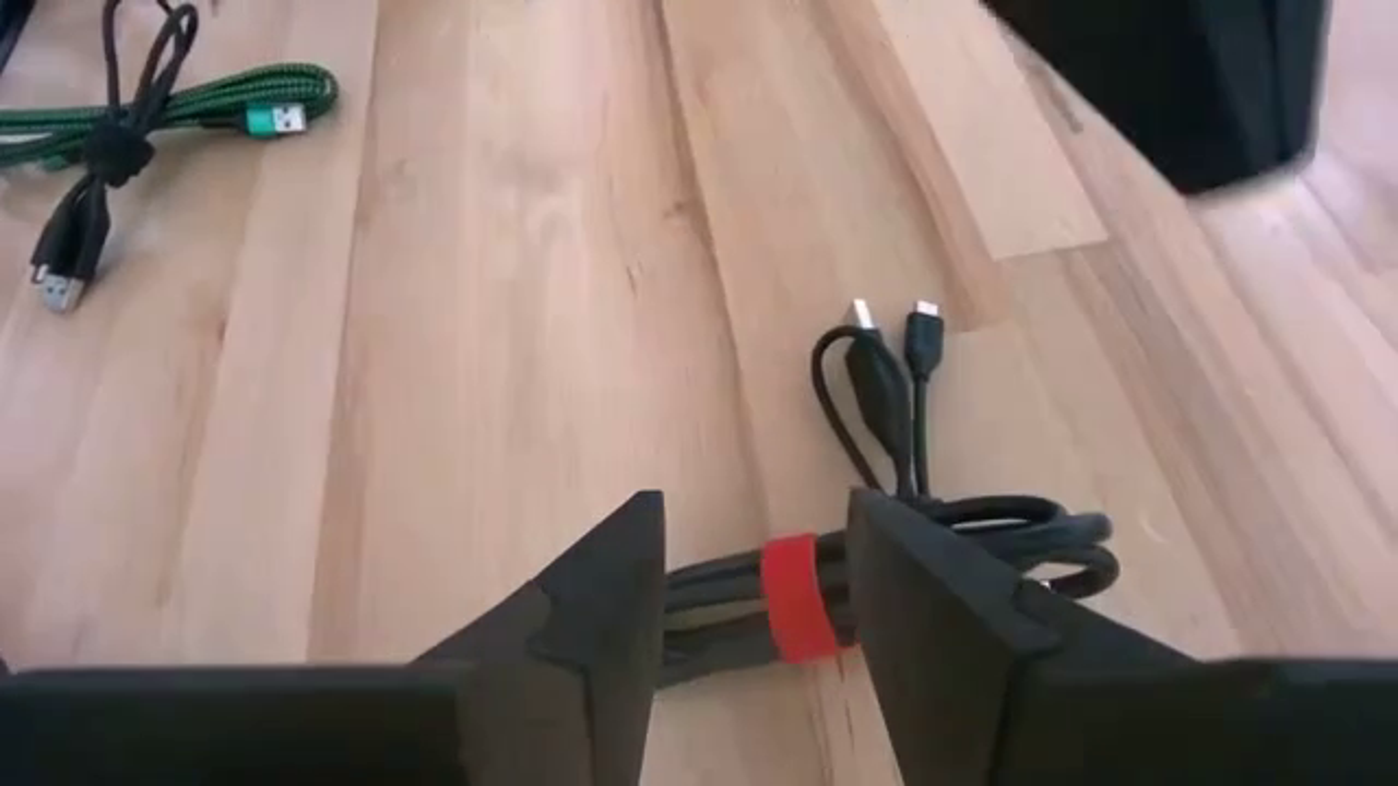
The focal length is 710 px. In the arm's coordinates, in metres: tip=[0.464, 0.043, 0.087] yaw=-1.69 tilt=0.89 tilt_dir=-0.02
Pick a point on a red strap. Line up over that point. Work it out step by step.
Red strap: at (791, 594)
Going straight down, the gripper lands at: (771, 615)
Offset right in the picture ≈ 0.005 m
Offset up in the picture ≈ 0.005 m
Picture right, in the arm's axes = (cos(yaw), sin(yaw)) = (cos(-1.69), sin(-1.69)) = (-0.119, -0.993)
Picture up, in the arm's axes = (-sin(yaw), cos(yaw)) = (0.993, -0.119)
Move = offset right · picture right + offset up · picture up = 0.005 · (-0.119, -0.993) + 0.005 · (0.993, -0.119) = (0.004, -0.006) m
Goal = tip + move = (0.464, 0.043) + (0.004, -0.006) = (0.468, 0.037) m
Length of the move = √(0.004² + (-0.006)²) = 0.007 m
Lined up before the move (within 0.02 m)? 0.007 < 0.02, so yes
